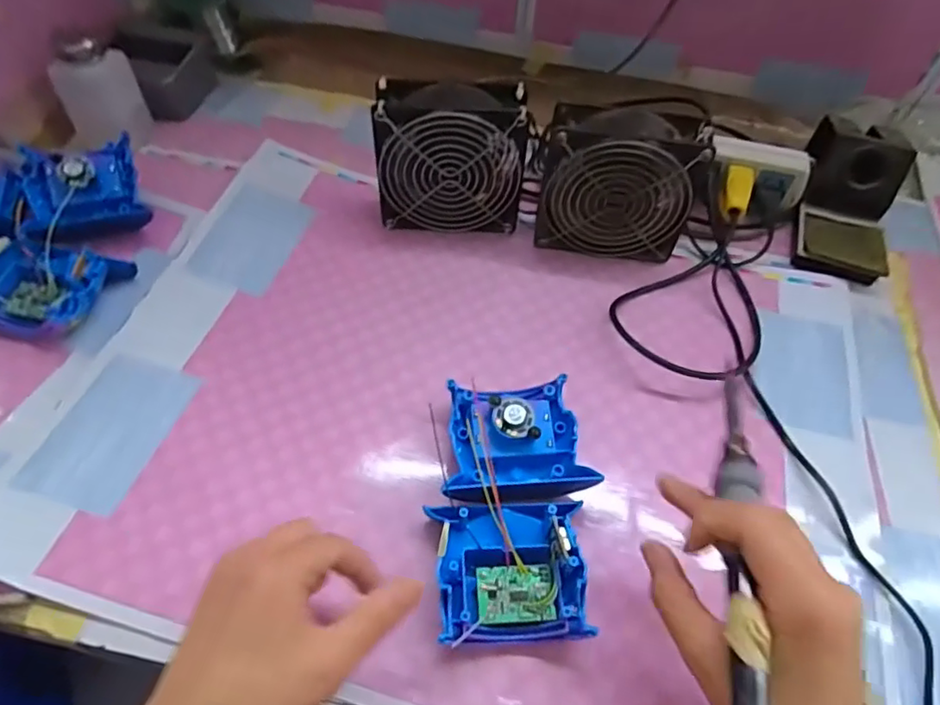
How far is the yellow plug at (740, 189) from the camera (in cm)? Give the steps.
Opposite edges: (741, 164), (731, 220)
Actual span ≈ 5.1 cm
Apparent span = √((741 - 731)² + (220 - 164)²) = 57 px
Focal length ≈ 580 px
Depth = focal length · actual span / apparent span = 580 · 5.1 / 57 = 51.9 cm
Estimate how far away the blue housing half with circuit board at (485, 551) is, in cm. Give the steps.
Opposite edges: (436, 572), (587, 572)
Actual span ≈ 8.7 cm
Apparent span = 587 - 436 = 151 px
Depth = focal length · actual span / apparent span = 580 · 8.7 / 151 = 33.4 cm
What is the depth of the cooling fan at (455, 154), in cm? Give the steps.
Opposite edges: (372, 136), (539, 136)
Actual span ≈ 13.9 cm
Apparent span = 539 - 372 = 167 px
Depth = focal length · actual span / apparent span = 580 · 13.9 / 167 = 48.3 cm
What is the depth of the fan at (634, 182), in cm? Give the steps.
Opposite edges: (541, 183), (705, 182)
Actual span ≈ 13.5 cm
Apparent span = √((705 - 541)² + (183 - 182)²) = 164 px
Depth = focal length · actual span / apparent span = 580 · 13.5 / 164 = 47.7 cm
